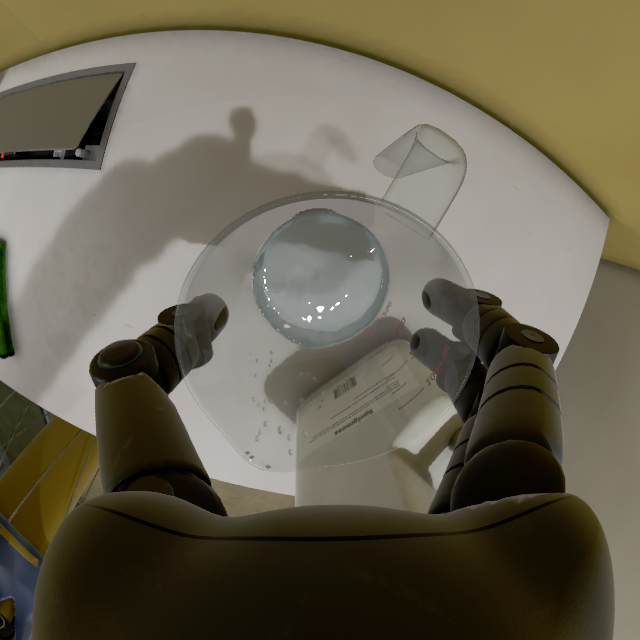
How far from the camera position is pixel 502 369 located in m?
0.07

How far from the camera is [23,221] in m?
0.23

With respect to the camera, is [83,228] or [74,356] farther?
[74,356]

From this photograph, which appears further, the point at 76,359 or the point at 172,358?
the point at 76,359

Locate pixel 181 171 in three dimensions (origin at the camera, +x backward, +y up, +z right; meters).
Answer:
(-0.243, 0.152, -0.142)

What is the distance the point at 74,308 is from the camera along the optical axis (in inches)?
11.15

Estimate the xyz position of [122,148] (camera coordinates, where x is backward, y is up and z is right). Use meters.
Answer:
(-0.225, 0.191, -0.219)

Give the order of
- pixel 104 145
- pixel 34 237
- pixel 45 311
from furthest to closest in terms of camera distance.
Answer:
1. pixel 45 311
2. pixel 34 237
3. pixel 104 145

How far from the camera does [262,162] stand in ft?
0.81

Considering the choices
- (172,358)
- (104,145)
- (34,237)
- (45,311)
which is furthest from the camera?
(45,311)

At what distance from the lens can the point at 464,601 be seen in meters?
0.02

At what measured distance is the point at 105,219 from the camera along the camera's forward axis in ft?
0.82

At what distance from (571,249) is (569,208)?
59 millimetres

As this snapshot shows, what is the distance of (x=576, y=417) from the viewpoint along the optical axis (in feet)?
1.55

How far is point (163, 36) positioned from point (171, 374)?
37.8 cm

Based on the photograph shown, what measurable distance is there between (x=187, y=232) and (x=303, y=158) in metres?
0.14

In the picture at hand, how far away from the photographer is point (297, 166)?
0.25 m

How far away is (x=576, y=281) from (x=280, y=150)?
17.44 inches

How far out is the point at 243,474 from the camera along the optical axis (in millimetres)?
388

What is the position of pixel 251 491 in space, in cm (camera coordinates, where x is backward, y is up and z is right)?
(-145.8, -101.7, -40.6)

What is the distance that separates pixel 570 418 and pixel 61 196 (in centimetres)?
106.1

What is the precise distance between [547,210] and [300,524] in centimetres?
41.9

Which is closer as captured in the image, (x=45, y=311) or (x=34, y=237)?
(x=34, y=237)
